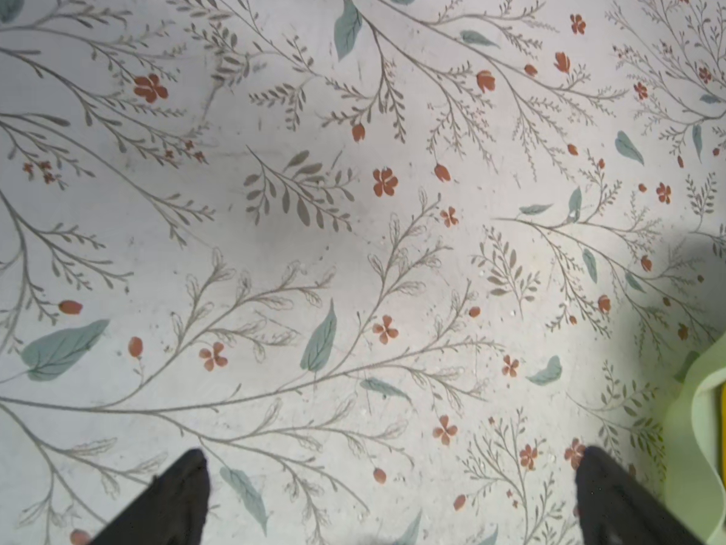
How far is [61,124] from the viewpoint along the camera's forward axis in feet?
0.635

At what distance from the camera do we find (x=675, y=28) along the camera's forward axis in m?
0.330

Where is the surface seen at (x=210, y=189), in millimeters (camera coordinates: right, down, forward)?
(-76, -40, 209)

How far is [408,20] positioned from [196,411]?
242mm

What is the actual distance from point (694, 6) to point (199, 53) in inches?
17.07

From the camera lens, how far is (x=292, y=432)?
0.210 meters

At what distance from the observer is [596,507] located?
86mm

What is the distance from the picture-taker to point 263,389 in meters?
0.208

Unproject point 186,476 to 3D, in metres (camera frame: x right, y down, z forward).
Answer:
(-0.036, 0.039, 0.091)

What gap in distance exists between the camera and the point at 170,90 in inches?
8.19

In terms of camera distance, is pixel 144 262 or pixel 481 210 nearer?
pixel 144 262

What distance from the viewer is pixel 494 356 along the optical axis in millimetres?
246

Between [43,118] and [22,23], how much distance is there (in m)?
0.044

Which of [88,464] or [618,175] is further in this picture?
[618,175]

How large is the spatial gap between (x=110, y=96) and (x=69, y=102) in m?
0.017

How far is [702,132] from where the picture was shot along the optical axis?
12.79 inches

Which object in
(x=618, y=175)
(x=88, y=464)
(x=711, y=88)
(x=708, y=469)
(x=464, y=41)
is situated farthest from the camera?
(x=711, y=88)

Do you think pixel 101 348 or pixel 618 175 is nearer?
pixel 101 348

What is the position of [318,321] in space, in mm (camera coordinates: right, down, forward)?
(-22, 23, 219)

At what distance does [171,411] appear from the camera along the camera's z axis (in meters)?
0.197

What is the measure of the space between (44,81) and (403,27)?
0.635ft

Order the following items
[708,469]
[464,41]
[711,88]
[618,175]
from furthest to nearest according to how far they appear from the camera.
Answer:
[711,88]
[618,175]
[464,41]
[708,469]

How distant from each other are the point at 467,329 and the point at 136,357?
171 mm
